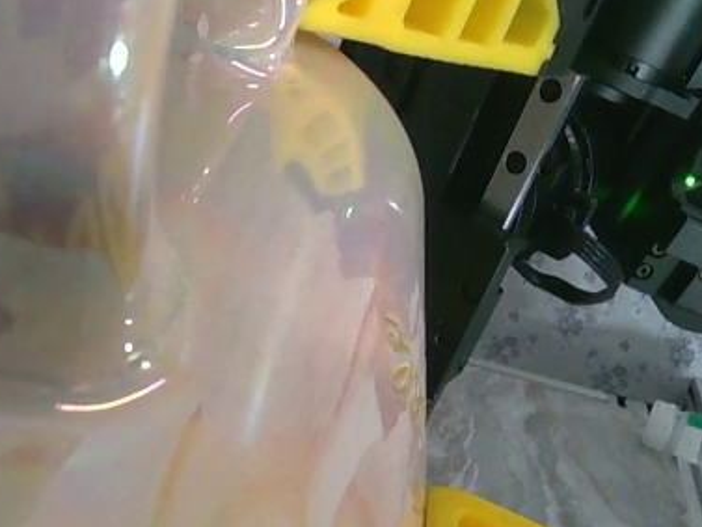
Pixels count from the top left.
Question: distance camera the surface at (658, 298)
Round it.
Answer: About 10 inches.

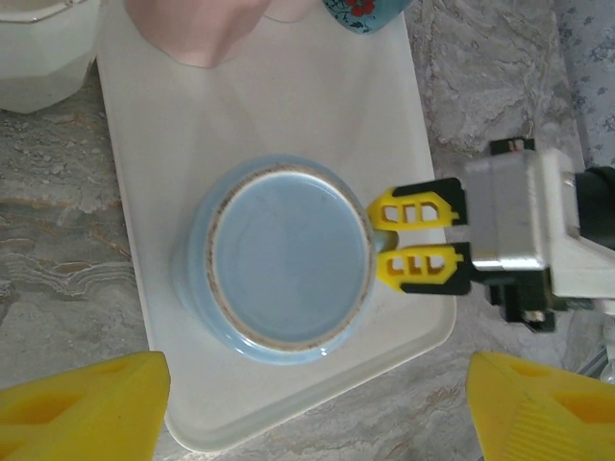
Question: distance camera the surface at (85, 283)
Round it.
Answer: About 8 inches.

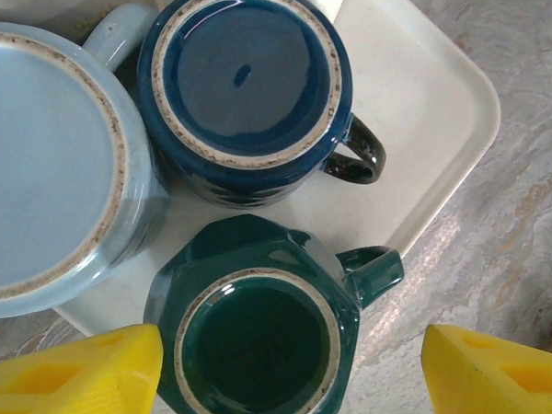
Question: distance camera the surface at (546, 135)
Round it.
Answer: About 10 inches.

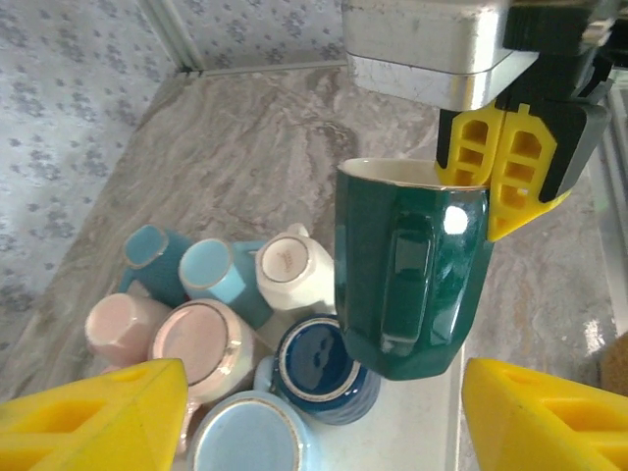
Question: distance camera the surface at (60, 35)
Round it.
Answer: About 22 inches.

